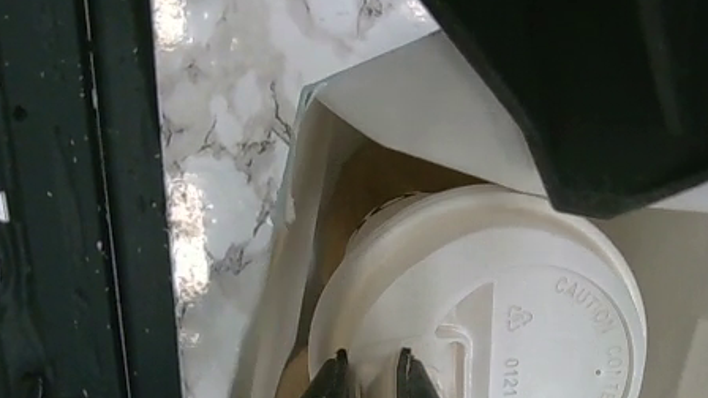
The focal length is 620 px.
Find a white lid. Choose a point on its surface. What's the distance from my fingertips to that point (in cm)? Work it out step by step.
Where the fingertips would meet: at (375, 374), depth: about 14.9 cm
White lid: at (514, 300), depth: about 14.8 cm
Forward = object depth - fingertip depth = 14.8 - 14.9 = -0.1 cm
Right of the fingertips: about 3.3 cm
Down from the fingertips: about -1.8 cm
Total distance = sqrt(forward^2 + right^2 + down^2) = sqrt((-0.1)^2 + 3.3^2 + (-1.8)^2) = 3.8 cm
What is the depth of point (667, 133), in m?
0.089
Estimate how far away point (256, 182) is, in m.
0.348
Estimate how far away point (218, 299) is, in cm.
36.5
